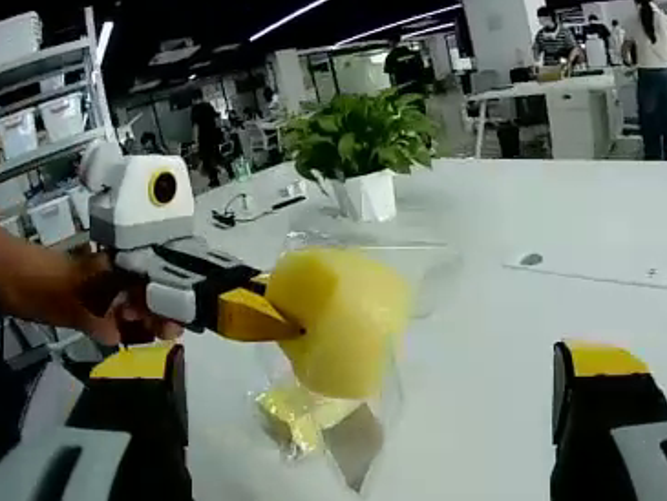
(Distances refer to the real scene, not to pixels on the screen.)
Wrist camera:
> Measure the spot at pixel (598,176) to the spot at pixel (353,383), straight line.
980mm
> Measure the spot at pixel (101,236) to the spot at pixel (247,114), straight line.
6063mm
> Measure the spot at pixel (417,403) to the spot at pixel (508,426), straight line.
109mm
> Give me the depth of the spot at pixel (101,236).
240mm
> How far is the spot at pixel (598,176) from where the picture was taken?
834mm
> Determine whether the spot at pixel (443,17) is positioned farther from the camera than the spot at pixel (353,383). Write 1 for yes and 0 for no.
1
